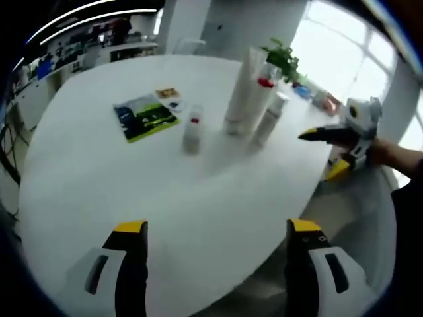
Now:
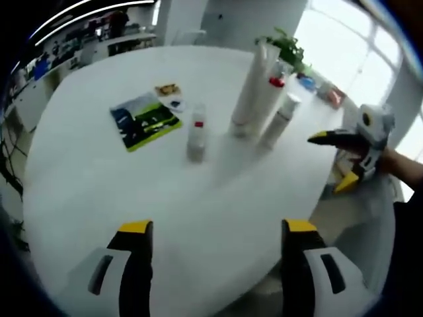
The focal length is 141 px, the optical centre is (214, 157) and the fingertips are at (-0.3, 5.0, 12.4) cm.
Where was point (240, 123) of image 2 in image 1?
[233, 120]
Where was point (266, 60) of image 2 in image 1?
[255, 61]
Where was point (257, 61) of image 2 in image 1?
[247, 62]
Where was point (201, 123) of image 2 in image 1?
[197, 119]
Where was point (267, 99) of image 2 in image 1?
[257, 99]
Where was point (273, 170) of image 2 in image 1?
[264, 164]
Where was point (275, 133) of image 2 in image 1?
[266, 130]
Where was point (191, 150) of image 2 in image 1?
[187, 141]
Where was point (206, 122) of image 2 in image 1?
[202, 119]
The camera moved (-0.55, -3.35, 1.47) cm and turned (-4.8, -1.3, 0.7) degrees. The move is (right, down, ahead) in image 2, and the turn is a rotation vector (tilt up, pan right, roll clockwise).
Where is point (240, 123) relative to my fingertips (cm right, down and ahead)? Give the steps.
Match in image 1: (233, 120)
Lens distortion: small
Corrected for the turn = (233, 120) rotated by (4.8, 1.3, -0.7) degrees = (236, 107)
Parallax in y = 107 - 123 = -16 px
Pixels from centre = 107 - 157 = -50 px
Depth = (focal length · move down - pixels from centre · move ahead) / parallax = (141 · (-3.35) - (-50) · 1.47) / (-16) = (-472.35 - (-73.5)) / (-16) = -398.85 / (-16) = 24.9 cm
Right of the camera ≈ 4.8 cm
Down from the camera ≈ -6.2 cm
Offset = (right, down, depth) - fingertips = (4.8, -6.2, 24.9) - (-0.3, 5.0, 12.4) = (5.1, -11.2, 12.5) cm
Would closing now pinch that exact spot? no
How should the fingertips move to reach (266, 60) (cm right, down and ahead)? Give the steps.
Match in image 1: (255, 61)
Lens distortion: noticeable, but triangulation still works here
Corrected for the turn = (255, 61) rotated by (4.8, 1.3, -0.7) degrees = (260, 41)
Parallax in y = 41 - 60 = -19 px
Pixels from centre = 41 - 157 = -116 px
Depth = (focal length · move down - pixels from centre · move ahead) / parallax = (141 · (-3.35) - (-116) · 1.47) / (-19) = (-472.35 - (-170.52)) / (-19) = -301.83 / (-19) = 15.9 cm
Right of the camera ≈ 7.5 cm
Down from the camera ≈ -14.3 cm
Offset = (right, down, depth) - fingertips = (7.5, -14.3, 15.9) - (-0.3, 5.0, 12.4) = (7.8, -19.3, 3.5) cm
Would closing now pinch that exact spot? no
